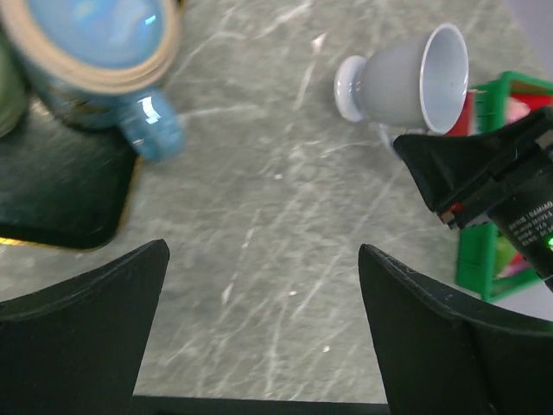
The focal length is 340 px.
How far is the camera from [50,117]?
0.261 meters

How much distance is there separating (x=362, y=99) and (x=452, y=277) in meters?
0.423

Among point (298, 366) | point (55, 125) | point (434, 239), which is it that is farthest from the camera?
point (434, 239)

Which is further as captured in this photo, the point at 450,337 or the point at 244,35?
the point at 244,35

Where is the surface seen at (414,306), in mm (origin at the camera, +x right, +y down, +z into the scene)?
(37, 26, 89)

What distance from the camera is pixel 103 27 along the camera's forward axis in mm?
172

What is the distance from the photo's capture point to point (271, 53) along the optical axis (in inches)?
14.10

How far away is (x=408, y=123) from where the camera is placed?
0.963ft

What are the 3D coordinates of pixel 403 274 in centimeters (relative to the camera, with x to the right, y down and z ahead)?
(4.0, 2.0, 10.5)

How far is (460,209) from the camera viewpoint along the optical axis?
0.832 feet

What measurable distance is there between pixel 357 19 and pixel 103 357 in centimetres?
44.8

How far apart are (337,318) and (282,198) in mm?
191

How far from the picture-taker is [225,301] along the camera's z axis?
1.194 ft

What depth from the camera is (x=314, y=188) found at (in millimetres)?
410

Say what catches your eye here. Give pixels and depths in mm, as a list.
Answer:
- blue mug (95,52): 171 mm

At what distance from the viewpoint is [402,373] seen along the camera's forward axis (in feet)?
0.321

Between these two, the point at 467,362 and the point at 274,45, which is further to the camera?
the point at 274,45

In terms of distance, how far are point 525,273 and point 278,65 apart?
64.1 cm
